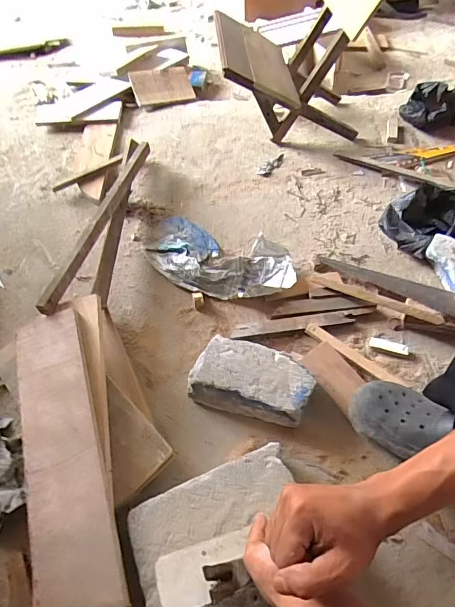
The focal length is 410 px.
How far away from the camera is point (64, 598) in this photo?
531mm

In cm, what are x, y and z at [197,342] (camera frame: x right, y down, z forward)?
(-6.0, 7.9, 83.9)

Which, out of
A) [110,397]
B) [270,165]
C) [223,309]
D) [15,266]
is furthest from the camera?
[270,165]

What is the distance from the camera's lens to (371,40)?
5.550 feet

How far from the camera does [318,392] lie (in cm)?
74.4

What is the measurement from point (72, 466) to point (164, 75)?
49.49 inches

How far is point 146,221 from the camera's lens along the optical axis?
1051 millimetres

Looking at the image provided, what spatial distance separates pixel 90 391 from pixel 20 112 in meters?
1.18

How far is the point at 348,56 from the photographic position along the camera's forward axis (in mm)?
1562

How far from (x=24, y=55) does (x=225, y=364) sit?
1.66 meters

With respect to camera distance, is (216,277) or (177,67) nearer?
(216,277)

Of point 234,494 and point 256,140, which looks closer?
point 234,494

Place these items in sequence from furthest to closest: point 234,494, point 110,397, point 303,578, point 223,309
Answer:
1. point 223,309
2. point 110,397
3. point 234,494
4. point 303,578

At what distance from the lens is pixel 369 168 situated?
1164 mm

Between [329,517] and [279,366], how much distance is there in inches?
15.62

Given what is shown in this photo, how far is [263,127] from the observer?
1268 millimetres

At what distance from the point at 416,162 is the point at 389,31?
1051 mm

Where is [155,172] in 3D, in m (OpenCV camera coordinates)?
(-0.204, -0.368, 1.161)

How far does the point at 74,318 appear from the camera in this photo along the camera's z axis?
29.21 inches

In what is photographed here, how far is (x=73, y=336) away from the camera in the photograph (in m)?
0.72

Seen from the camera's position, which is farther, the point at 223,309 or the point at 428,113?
the point at 428,113

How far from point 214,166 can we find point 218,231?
0.879 ft

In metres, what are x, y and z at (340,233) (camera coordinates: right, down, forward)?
(0.275, -0.170, 1.006)
